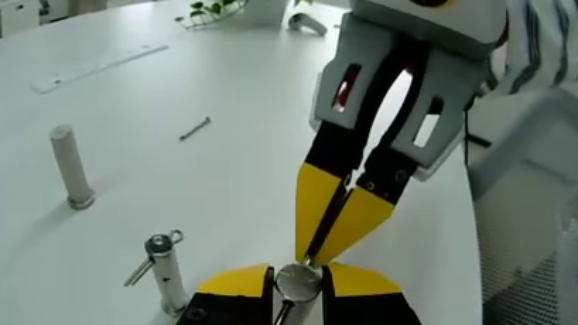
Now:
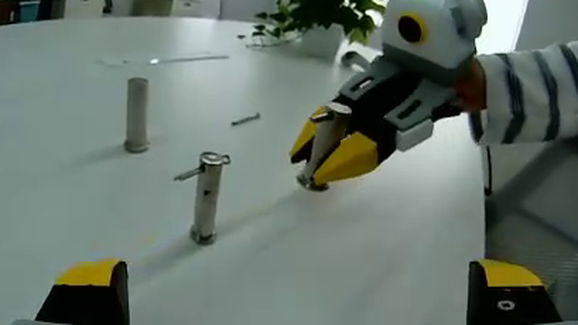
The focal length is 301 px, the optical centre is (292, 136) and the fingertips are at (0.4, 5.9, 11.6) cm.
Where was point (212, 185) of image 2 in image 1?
[169, 272]
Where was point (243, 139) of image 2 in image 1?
[195, 156]
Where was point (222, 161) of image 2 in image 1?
[173, 241]
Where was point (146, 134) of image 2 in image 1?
[87, 183]
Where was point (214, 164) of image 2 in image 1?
[163, 255]
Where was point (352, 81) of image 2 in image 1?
[330, 79]
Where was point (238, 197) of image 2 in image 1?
[203, 243]
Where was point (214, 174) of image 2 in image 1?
[167, 262]
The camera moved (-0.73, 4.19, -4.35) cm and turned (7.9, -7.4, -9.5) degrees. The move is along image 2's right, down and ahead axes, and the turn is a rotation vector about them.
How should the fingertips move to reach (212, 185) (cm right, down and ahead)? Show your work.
Match in image 1: (169, 272)
Lens distortion: too large to triangulate
Estimated depth ~ 16.3 cm
Right of the camera ~ -4.5 cm
Down from the camera ~ 2.8 cm
From the fingertips = (right, down, depth) - fingertips = (-4.5, 2.8, 16.3) - (0.4, 5.9, 11.6) = (-4.9, -3.1, 4.7) cm
Between the fingers? no
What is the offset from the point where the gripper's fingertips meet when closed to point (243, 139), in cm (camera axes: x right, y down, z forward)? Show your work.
Match in image 1: (195, 156)
Lens distortion: small
Corrected for the turn = (195, 156) rotated by (-7.9, 7.4, 9.5) degrees = (230, 184)
Shift in y = 184 - 139 = 45 px
Pixels from centre = 184 - 136 = 48 px
Depth = (focal length * move down - pixels from centre * move ahead) / shift = (301 * 4.19 - 48 * (-4.35)) / 45 = (1261.19 - (-208.8)) / 45 = 1469.99 / 45 = 32.7 cm
Right of the camera = (x - centre x) * depth / focal length = (243 - 292) * 32.7 / 301 = -5.3 cm
Down from the camera = (y - centre y) * depth / focal length = (139 - 136) * 32.7 / 301 = 0.3 cm
From the fingertips = (right, down, depth) - fingertips = (-5.3, 0.3, 32.7) - (0.4, 5.9, 11.6) = (-5.7, -5.6, 21.1) cm
Between the fingers? no
